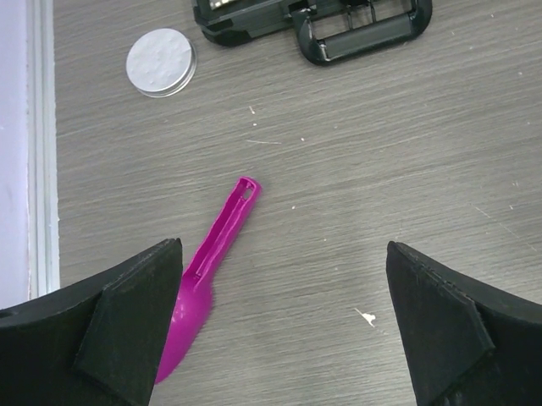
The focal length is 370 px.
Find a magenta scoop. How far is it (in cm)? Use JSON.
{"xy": [193, 304], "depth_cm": 34.3}
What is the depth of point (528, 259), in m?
0.325
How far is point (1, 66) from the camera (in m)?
0.472
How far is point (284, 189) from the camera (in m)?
0.377
